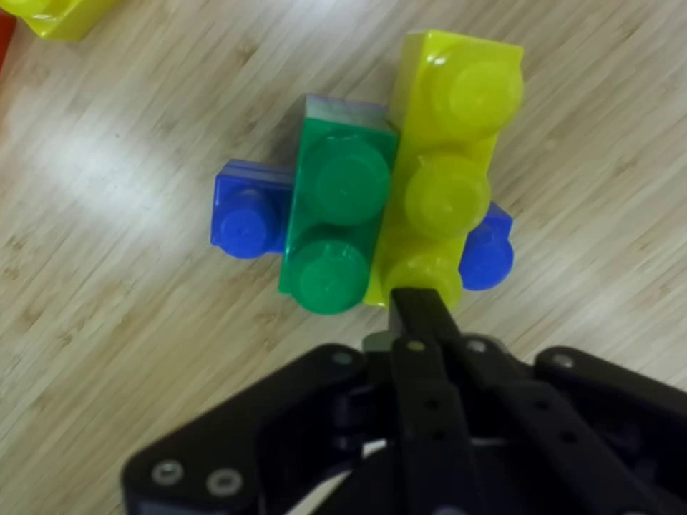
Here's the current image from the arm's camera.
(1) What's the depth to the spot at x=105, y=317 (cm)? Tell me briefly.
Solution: Close to 31.3cm.
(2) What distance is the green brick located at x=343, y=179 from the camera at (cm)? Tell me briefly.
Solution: Maybe 16.4cm.
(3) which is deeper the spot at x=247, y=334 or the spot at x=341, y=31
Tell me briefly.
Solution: The spot at x=247, y=334, I'd say.
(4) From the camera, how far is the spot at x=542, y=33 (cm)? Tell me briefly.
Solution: Around 26.7cm.
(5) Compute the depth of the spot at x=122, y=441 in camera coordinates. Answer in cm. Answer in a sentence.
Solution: It's roughly 34.6cm from the lens.
